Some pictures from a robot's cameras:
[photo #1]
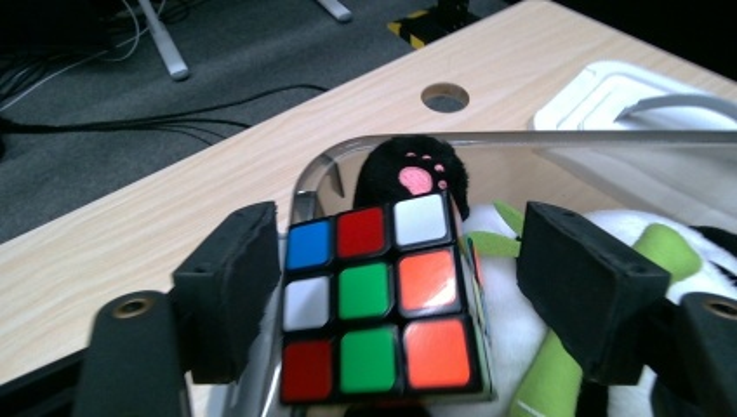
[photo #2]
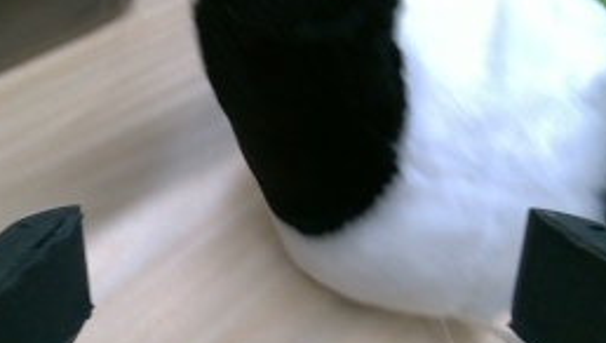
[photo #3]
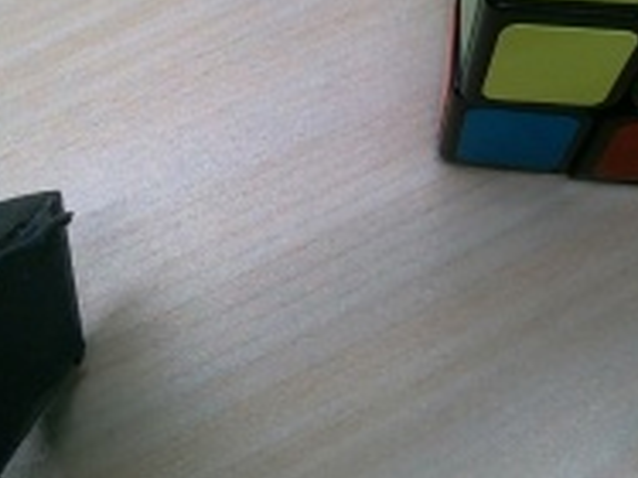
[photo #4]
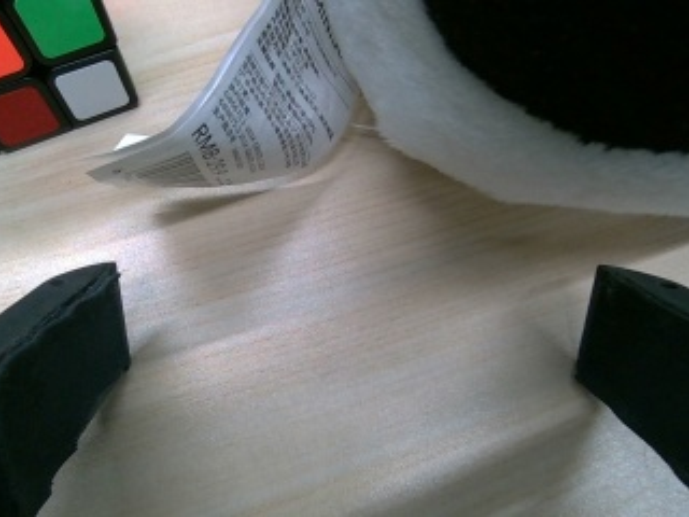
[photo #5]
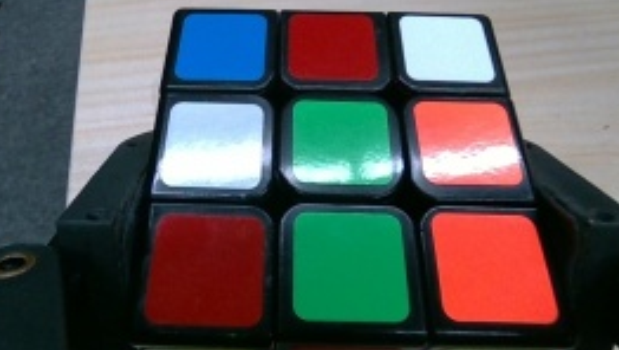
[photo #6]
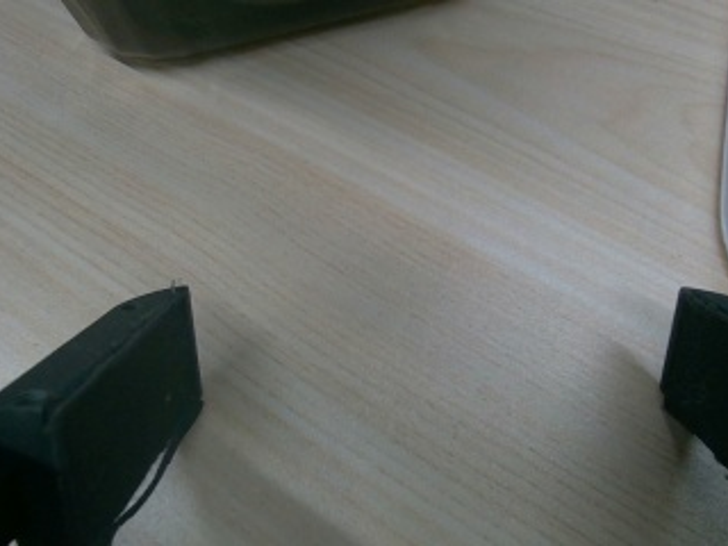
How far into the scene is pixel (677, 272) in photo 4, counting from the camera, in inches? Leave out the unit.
4.4
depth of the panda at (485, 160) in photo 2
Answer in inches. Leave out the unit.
6.2
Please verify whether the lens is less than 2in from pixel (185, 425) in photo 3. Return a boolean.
false
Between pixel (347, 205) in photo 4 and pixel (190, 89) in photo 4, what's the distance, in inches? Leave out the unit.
2.3
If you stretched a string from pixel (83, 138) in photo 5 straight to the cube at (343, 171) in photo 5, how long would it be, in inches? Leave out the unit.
4.6
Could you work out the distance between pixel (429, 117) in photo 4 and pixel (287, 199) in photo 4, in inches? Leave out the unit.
2.0
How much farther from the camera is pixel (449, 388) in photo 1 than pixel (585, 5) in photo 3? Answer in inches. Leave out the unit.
0.9
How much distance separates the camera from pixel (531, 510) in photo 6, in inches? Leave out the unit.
3.4
